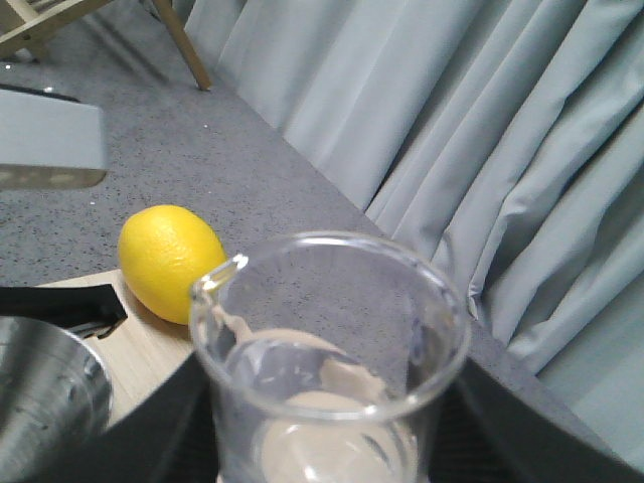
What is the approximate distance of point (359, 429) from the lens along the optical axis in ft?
0.281

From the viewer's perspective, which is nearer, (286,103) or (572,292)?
(572,292)

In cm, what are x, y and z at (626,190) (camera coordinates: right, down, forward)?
(29.2, -3.9, 48.2)

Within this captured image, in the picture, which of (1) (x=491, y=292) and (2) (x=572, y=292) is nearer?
(2) (x=572, y=292)

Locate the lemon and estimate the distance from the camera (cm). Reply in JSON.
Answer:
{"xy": [173, 260], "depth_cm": 30.4}

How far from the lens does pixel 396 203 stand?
0.645 m

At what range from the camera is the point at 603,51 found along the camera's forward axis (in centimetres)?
47.9

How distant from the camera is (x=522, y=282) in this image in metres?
0.542

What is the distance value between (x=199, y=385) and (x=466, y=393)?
0.149ft

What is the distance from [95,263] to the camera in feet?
1.219

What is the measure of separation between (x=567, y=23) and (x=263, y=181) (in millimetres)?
371

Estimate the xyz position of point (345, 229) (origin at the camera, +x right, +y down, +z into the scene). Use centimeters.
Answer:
(2.5, -0.1, 61.5)

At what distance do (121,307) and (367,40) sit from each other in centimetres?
57.2

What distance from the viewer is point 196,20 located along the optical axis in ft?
2.844

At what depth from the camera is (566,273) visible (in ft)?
1.726

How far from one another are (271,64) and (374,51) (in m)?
0.178

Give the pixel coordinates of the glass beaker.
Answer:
(333, 353)

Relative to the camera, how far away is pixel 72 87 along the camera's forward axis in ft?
1.855
